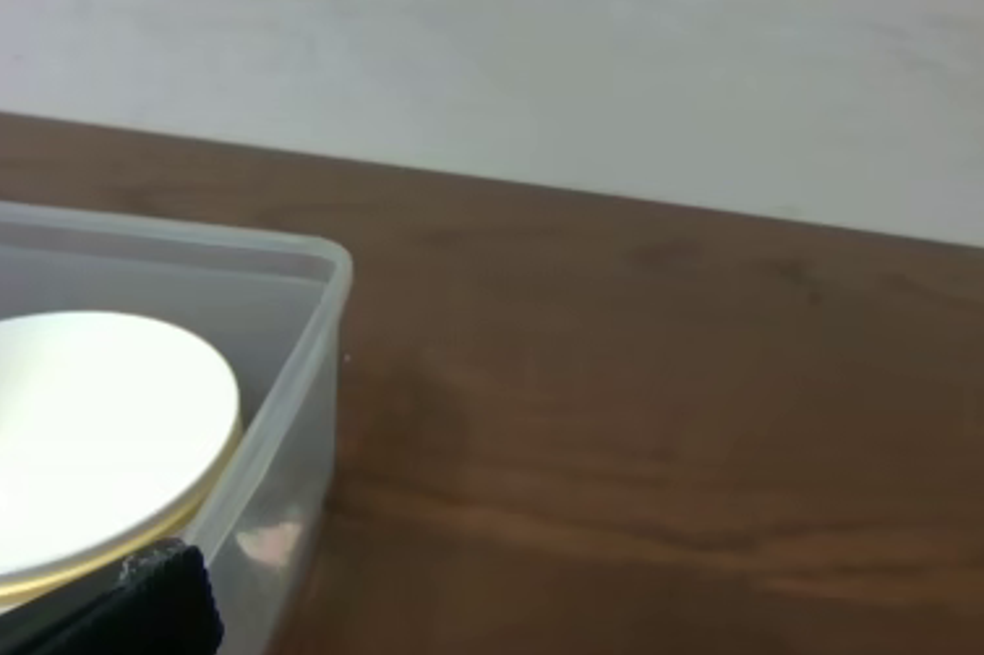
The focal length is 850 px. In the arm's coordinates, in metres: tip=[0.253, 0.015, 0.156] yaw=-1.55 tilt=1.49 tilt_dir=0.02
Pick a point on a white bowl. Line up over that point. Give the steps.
White bowl: pixel (14, 452)
Spot straight below the gripper: below the image
Gap right in the image ~ -0.186 m
Gap up in the image ~ 0.146 m
Image right, in the arm's axes = (cos(yaw), sin(yaw)) = (cos(-1.55), sin(-1.55)) = (0.021, -1.000)
Image up, in the arm's axes = (-sin(yaw), cos(yaw)) = (1.000, 0.021)
Move = gap right * image right + gap up * image up = -0.186 * (0.021, -1.000) + 0.146 * (1.000, 0.021) = (0.142, 0.189) m
Goal = tip + move = (0.253, 0.015) + (0.142, 0.189) = (0.395, 0.204) m
Length of the move = sqrt(0.142**2 + 0.189**2) = 0.236 m
Lined up before the move (within 0.02 m)? 0.236 >= 0.02, so no
